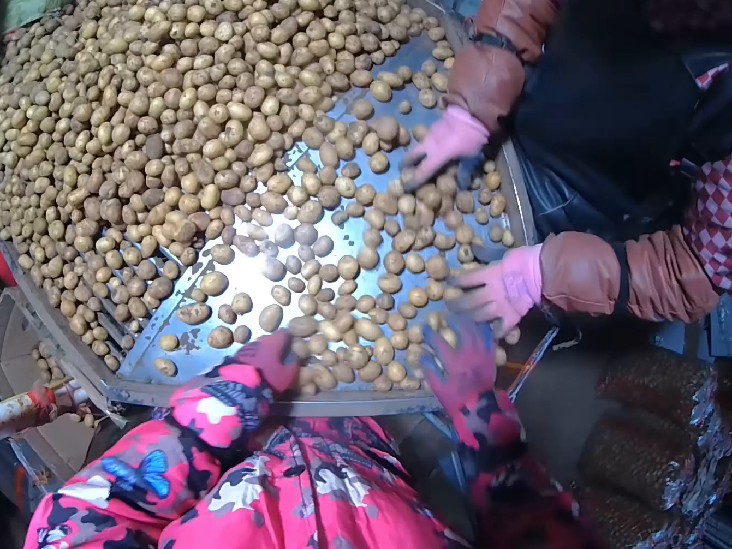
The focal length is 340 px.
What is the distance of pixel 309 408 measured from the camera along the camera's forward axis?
445 mm

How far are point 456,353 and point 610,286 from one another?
233 millimetres

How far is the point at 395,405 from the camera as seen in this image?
1.498 feet

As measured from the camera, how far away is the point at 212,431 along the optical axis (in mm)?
282

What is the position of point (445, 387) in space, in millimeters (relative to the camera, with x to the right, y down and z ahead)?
(111, 153, 435)

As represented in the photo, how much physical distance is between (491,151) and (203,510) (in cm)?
63.3

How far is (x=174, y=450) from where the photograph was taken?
243 millimetres

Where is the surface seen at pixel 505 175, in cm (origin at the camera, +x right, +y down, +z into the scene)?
(23.9, -16.8, 52.0)

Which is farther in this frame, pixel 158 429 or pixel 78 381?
pixel 78 381

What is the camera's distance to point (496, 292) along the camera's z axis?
0.449 m

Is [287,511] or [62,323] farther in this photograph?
[62,323]

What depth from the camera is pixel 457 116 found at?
1.408 feet

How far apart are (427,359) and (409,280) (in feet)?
0.404

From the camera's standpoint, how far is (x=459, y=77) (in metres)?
0.392

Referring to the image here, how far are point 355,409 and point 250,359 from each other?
6.76 inches

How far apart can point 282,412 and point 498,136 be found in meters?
0.564

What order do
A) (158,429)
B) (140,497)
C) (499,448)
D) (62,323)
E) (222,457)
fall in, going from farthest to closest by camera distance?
(62,323) → (499,448) → (222,457) → (158,429) → (140,497)

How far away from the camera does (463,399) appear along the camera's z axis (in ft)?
1.344

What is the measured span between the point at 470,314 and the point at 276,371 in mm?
287

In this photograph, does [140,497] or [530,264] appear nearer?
[140,497]

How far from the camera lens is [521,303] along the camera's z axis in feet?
1.429

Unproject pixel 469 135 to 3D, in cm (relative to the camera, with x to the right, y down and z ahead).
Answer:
(15.1, -19.7, 43.6)

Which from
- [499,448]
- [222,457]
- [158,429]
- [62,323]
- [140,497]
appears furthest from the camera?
[62,323]
